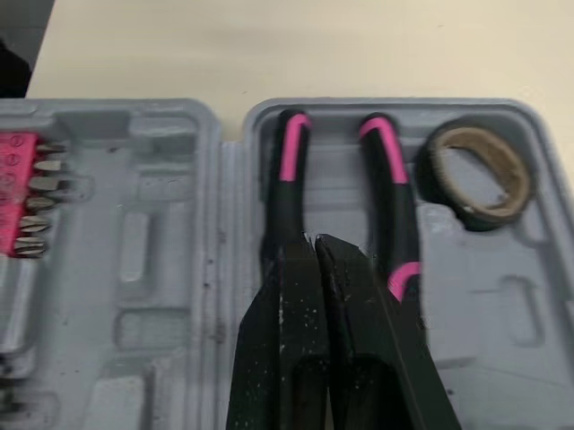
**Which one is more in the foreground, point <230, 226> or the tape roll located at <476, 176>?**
point <230, 226>

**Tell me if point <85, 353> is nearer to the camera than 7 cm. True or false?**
False.

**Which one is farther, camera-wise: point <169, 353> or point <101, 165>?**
point <101, 165>

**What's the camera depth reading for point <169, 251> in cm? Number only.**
12.3

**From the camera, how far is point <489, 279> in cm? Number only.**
12.5

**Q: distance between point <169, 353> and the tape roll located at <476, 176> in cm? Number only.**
13.0

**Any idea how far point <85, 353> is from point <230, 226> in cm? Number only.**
6.2

